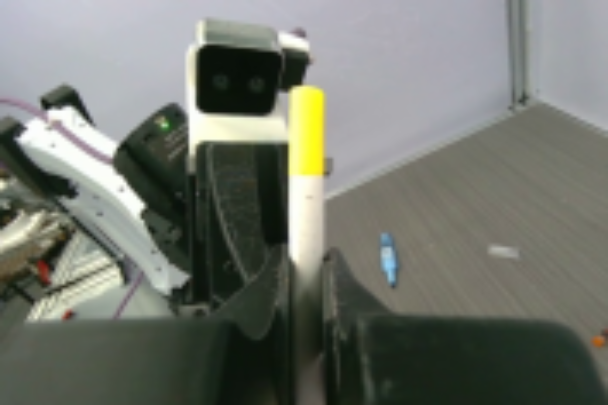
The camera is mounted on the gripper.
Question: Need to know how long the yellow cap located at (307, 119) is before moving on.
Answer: 3.0 centimeters

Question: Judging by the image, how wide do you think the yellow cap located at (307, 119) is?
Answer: 1.2 centimeters

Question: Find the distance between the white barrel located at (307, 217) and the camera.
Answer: 12.4 centimeters

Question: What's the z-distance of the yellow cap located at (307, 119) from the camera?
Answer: 12.4 centimeters

